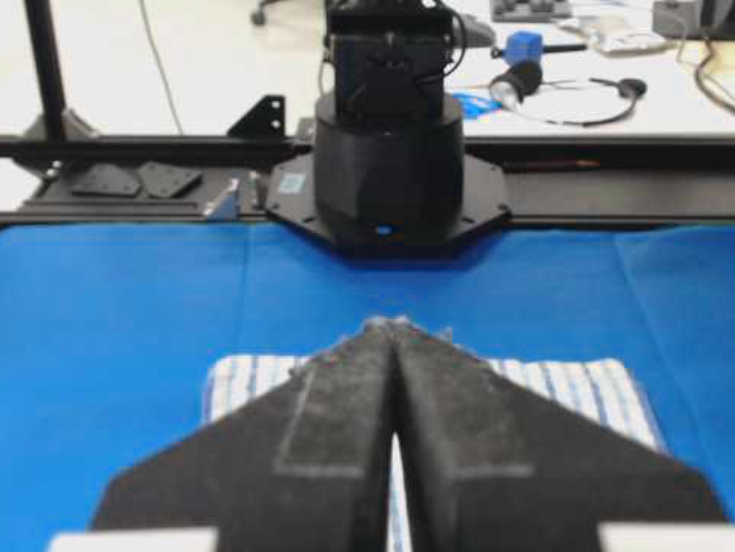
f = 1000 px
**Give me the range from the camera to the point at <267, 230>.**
About 80.0 cm from the camera.

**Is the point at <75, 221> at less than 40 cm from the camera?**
Nope

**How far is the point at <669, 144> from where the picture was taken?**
I'd estimate 88.7 cm.

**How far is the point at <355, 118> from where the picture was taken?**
69.9 cm from the camera.

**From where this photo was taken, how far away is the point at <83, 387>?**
Close to 63.7 cm.

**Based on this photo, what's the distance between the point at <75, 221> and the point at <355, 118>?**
Straight line: 26.6 cm.

